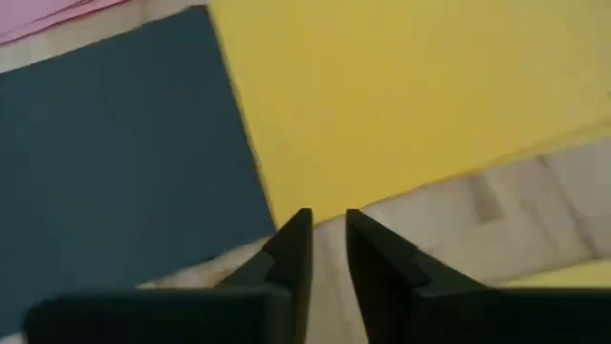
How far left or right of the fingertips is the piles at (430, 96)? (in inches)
The left/right displacement of the piles at (430, 96) relative to the tool tip is 3.5 inches right.
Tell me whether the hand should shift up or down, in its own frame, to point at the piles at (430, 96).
In the tool frame, pointing straight at the piles at (430, 96) requires the gripper to move up.
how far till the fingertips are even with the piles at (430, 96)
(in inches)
Moving straight along its axis, the tool tip reaches the level of the piles at (430, 96) after 6.2 inches.
